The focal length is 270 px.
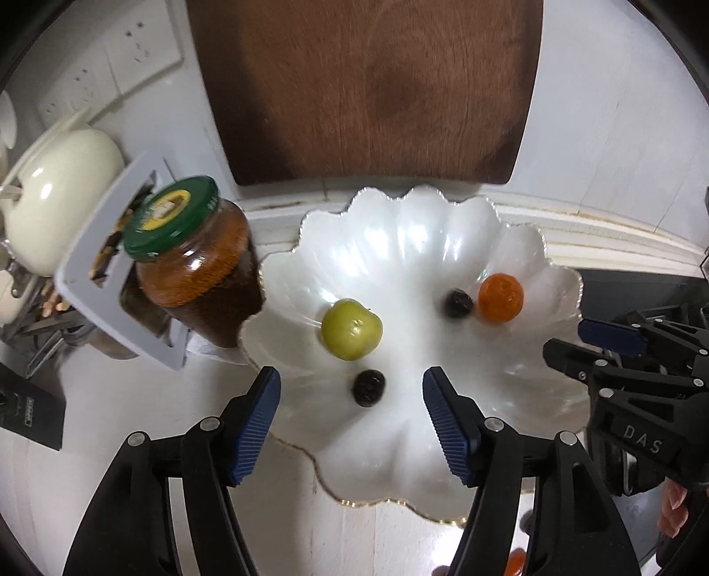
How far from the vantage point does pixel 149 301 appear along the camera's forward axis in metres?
0.20

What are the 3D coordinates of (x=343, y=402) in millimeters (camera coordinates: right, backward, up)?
(-6, -206, -80)

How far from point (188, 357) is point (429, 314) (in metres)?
0.25

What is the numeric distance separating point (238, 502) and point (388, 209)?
0.31m

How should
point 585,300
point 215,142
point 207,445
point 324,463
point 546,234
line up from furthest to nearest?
point 546,234 > point 585,300 > point 215,142 > point 324,463 > point 207,445

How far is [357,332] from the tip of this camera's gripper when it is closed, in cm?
7.1

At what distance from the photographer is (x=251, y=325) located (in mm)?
186

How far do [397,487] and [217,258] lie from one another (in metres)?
0.19

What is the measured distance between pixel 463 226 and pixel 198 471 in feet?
0.95

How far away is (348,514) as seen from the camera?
0.541 ft

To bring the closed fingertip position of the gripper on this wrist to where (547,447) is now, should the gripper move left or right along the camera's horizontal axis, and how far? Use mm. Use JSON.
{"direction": "right", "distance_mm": 63}

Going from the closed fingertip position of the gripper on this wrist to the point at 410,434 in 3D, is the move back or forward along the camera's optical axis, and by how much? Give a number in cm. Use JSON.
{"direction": "forward", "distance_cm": 5.9}

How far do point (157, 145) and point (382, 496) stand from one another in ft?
1.23

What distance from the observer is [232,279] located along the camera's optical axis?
18.3cm

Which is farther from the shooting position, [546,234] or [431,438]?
[546,234]

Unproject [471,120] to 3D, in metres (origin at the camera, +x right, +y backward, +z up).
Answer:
(0.098, -0.171, 0.147)

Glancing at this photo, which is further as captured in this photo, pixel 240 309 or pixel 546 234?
pixel 546 234

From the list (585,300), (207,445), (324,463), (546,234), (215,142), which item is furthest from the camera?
(546,234)

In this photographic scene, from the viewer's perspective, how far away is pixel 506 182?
8.46 inches

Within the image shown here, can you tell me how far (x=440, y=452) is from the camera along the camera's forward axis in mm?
178

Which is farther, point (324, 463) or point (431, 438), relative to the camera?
point (431, 438)

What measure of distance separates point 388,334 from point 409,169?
150 millimetres

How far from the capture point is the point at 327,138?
7.79 inches

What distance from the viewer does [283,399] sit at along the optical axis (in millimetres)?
171

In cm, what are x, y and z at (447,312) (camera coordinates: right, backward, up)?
(9.0, -24.5, -1.1)

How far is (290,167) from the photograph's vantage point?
221 millimetres

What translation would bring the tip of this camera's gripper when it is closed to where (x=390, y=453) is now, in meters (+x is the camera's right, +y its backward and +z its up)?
(0.029, -0.045, -0.077)
